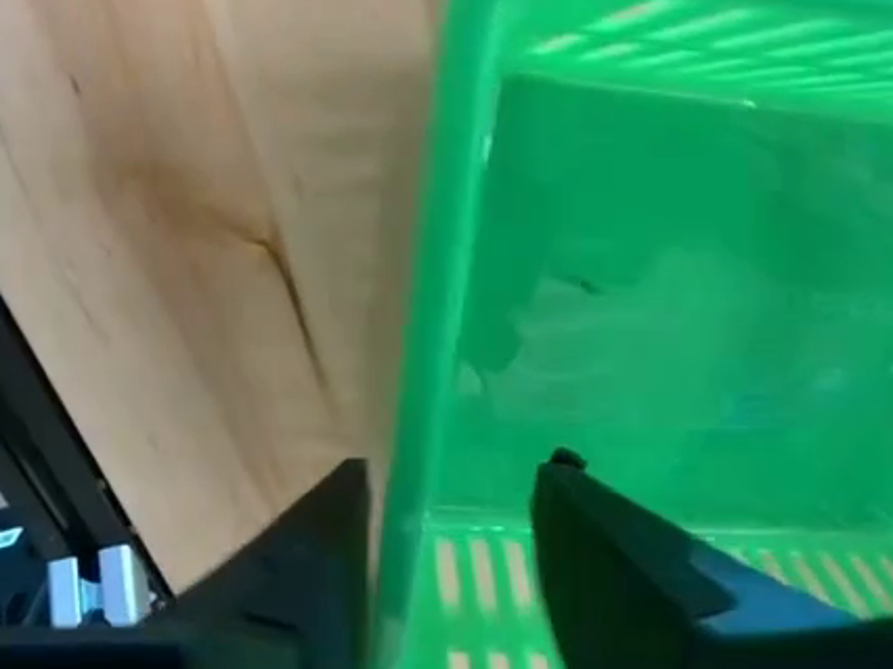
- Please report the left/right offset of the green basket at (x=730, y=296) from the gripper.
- right 5.0 cm
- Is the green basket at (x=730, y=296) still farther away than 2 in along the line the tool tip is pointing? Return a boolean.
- false
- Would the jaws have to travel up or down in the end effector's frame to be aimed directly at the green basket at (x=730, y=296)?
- up
